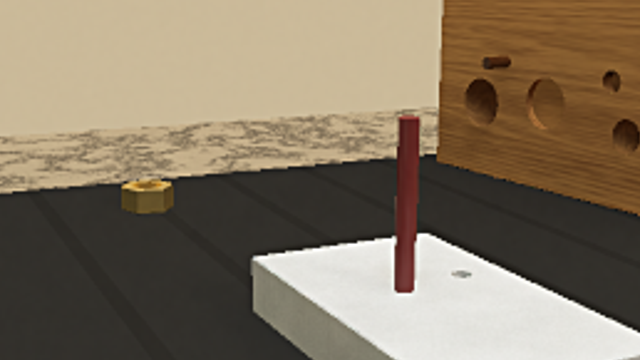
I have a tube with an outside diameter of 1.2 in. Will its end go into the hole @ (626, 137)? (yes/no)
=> no
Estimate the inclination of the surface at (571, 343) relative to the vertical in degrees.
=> 90 deg
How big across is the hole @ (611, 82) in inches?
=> 0.4 in
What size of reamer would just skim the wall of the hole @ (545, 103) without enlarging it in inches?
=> 0.9 in
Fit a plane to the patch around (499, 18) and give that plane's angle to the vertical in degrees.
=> 0 deg
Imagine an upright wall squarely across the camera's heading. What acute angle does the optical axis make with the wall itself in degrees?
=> 77 deg
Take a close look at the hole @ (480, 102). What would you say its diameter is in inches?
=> 1.0 in
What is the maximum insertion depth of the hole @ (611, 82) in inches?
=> 0.2 in
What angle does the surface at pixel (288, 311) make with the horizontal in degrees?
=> 90 deg
